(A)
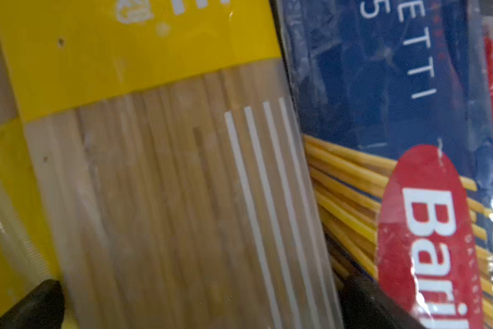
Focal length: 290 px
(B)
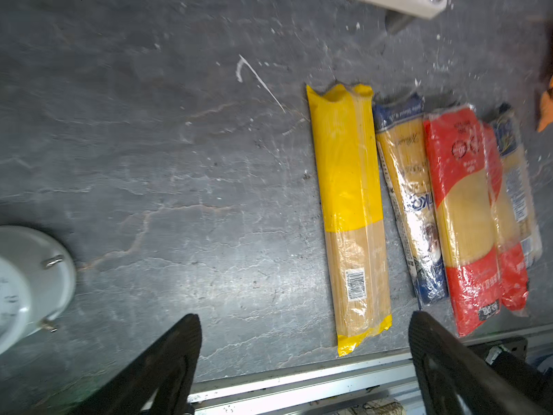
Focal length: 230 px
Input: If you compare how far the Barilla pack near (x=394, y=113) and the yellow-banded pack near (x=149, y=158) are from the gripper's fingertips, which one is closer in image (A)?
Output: the yellow-banded pack
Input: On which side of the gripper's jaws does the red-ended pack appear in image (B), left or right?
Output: right
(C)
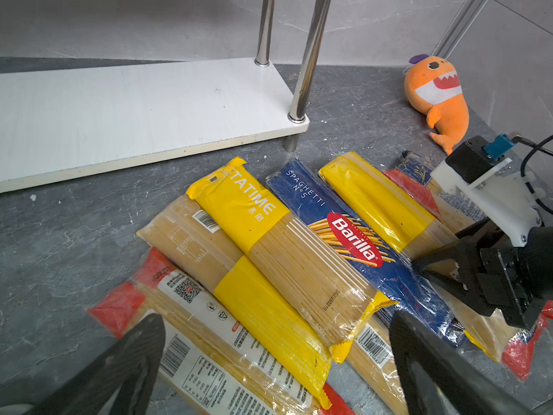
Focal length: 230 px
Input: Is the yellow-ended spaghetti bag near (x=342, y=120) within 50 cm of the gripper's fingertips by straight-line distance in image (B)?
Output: yes
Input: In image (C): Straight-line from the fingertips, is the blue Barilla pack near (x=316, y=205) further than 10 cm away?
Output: yes
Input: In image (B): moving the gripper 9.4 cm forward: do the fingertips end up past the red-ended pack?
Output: no
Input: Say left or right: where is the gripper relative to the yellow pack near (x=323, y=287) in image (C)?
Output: left
